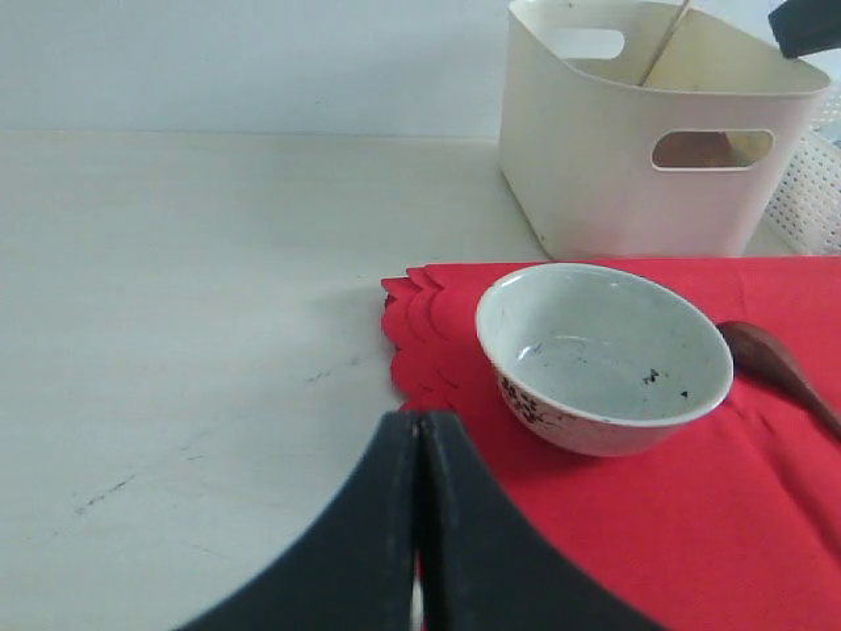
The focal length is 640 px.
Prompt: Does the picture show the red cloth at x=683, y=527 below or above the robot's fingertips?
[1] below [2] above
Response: 1

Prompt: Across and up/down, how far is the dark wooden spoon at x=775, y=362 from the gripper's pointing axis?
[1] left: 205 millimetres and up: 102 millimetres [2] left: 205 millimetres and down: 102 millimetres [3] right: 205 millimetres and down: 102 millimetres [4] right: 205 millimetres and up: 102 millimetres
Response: 3

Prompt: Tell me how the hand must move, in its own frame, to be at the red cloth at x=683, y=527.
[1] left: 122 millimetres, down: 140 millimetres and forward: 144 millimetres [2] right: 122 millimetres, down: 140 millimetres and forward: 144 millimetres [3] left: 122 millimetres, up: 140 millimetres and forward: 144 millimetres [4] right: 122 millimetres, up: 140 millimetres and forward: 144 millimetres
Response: 2

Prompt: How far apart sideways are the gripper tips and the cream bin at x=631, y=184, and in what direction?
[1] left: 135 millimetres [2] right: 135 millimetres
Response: 2

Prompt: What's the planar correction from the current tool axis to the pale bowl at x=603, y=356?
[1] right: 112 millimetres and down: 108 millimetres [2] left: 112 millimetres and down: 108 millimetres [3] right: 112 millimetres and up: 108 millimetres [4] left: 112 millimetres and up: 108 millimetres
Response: 1

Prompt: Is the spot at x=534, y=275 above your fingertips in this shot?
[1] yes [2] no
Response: 1

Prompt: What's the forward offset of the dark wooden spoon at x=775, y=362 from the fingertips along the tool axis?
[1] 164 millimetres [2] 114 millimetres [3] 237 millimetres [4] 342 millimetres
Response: 3

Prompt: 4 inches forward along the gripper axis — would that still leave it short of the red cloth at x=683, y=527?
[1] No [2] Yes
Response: 2

